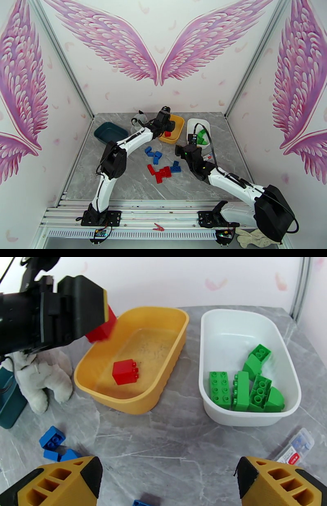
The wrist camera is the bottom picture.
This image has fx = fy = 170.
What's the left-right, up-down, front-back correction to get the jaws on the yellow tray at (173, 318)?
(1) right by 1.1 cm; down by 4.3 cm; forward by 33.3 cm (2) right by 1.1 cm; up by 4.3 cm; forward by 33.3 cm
(2)
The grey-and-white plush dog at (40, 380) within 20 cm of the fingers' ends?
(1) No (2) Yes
(1)
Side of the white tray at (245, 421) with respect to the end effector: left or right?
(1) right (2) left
(1)
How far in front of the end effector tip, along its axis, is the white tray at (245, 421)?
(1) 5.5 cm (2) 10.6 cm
(2)
